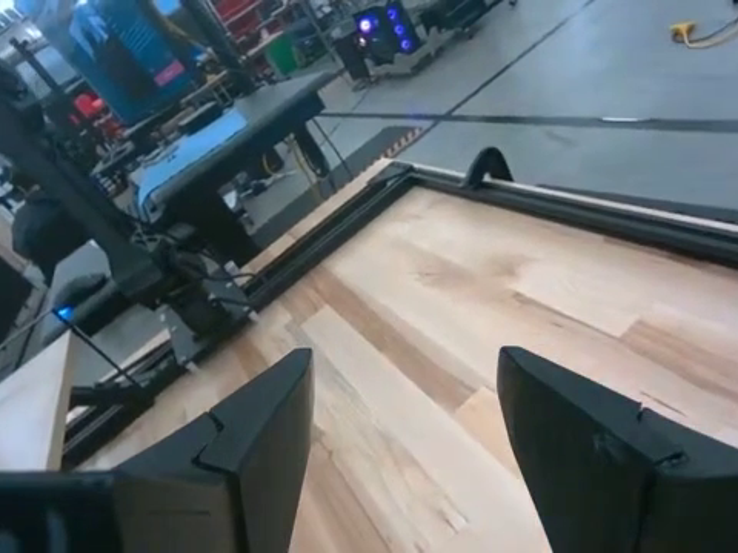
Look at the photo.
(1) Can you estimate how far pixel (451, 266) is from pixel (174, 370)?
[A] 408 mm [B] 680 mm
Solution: A
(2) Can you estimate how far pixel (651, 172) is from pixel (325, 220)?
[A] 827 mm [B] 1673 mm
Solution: B
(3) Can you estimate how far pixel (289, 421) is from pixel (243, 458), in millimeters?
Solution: 21 mm
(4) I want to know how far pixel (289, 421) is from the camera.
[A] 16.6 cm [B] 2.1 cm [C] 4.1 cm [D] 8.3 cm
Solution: D
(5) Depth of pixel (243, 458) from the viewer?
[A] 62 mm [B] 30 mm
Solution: A
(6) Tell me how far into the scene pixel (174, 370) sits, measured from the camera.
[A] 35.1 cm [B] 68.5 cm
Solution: B
